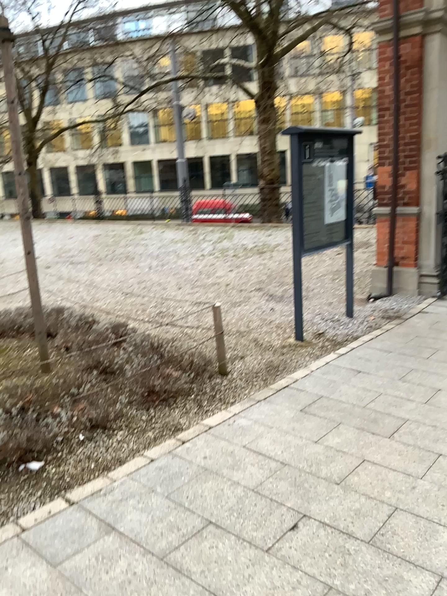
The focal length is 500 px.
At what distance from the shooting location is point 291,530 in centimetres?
211

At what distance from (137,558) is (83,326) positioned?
109 inches

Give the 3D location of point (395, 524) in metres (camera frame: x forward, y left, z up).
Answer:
(2.13, -0.75, -1.00)

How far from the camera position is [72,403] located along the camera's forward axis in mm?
3189

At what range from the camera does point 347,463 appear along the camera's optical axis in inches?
102

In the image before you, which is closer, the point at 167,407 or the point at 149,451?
the point at 149,451

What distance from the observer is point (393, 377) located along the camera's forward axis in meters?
3.73

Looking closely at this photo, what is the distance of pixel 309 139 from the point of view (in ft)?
15.4

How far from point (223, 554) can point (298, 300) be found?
9.68ft

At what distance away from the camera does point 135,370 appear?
3600 mm

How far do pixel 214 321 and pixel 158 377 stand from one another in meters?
0.73

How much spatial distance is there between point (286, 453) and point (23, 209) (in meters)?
2.50

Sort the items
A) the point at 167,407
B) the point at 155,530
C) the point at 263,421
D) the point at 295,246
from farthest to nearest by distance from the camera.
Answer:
the point at 295,246
the point at 167,407
the point at 263,421
the point at 155,530

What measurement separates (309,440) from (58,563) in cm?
148

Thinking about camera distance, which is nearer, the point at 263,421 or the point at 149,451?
the point at 149,451

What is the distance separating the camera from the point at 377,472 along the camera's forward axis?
2.51 m

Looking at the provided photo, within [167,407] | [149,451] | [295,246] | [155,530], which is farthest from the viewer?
[295,246]

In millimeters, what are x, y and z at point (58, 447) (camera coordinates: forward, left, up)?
(2830, 939, -889)

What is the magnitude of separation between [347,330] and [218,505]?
2.99m

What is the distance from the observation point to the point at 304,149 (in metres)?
4.73

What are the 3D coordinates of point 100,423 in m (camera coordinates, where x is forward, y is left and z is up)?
(3.17, 0.78, -0.85)

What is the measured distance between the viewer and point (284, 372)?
3.97 meters

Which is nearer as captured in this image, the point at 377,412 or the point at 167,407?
the point at 377,412
